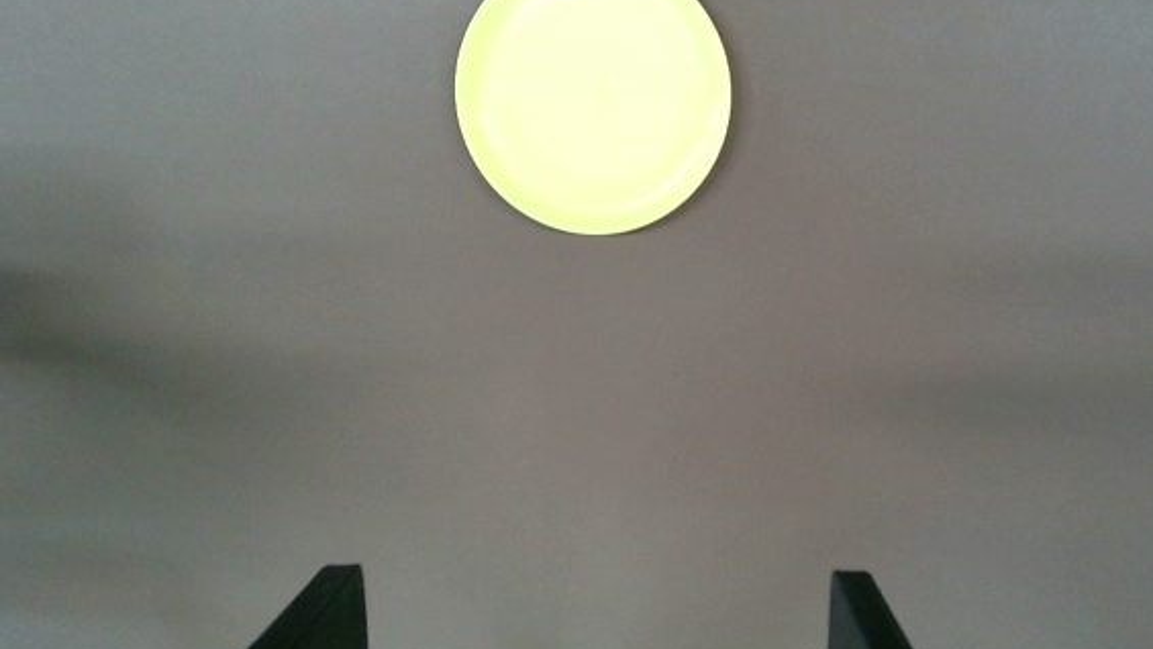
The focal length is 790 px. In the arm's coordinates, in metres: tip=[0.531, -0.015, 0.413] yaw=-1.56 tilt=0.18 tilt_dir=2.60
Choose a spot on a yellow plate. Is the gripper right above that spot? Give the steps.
Yellow plate: pixel (592, 86)
Spot straight below the gripper: (690, 234)
Offset right in the image ≈ -0.067 m
Offset up in the image ≈ 0.103 m
Image right, in the arm's axes = (cos(yaw), sin(yaw)) = (cos(-1.56), sin(-1.56)) = (0.011, -1.000)
Image up, in the arm's axes = (-sin(yaw), cos(yaw)) = (1.000, 0.011)
Move = offset right * image right + offset up * image up = -0.067 * (0.011, -1.000) + 0.103 * (1.000, 0.011) = (0.102, 0.068) m
New position = tip + move = (0.531, -0.015) + (0.102, 0.068) = (0.633, 0.053) m
Length of the move = sqrt(0.102^2 + 0.068^2) = 0.123 m
Lined up (within 0.02 m)? 0.123 >= 0.02, so no
